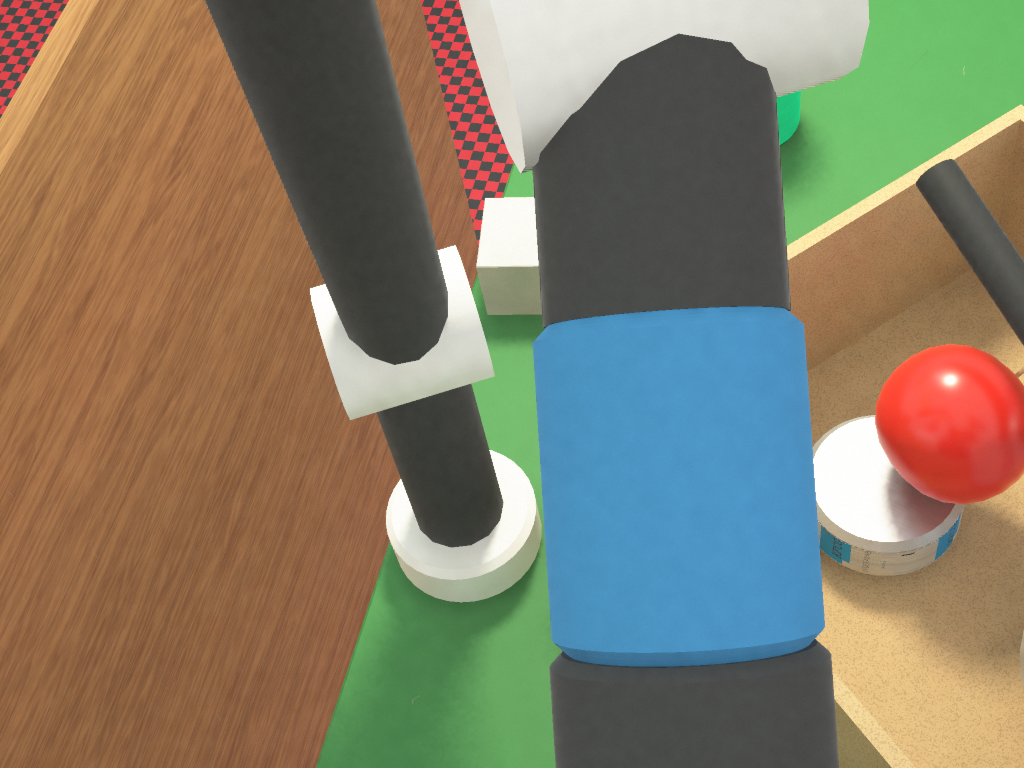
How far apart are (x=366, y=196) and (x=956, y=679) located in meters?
0.427

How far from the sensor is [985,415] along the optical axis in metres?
0.724

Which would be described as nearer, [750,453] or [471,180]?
[750,453]

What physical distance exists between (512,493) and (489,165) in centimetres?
148.0

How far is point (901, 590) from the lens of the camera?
799 mm

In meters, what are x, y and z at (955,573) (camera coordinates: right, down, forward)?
(0.236, 0.101, 0.801)

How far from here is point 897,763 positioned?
24.78 inches

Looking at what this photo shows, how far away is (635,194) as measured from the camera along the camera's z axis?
27.6 centimetres

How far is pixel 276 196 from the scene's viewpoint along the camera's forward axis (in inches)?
48.74

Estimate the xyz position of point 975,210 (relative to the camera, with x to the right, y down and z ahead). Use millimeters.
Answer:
(223, -84, 726)

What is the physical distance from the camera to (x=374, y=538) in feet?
5.236

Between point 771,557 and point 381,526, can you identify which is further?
point 381,526

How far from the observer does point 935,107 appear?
3.255 ft

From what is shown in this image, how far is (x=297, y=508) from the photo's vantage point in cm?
137.3

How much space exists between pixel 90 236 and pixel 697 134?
2.479 feet

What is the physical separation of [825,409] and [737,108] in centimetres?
60.8

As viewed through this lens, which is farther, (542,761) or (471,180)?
(471,180)

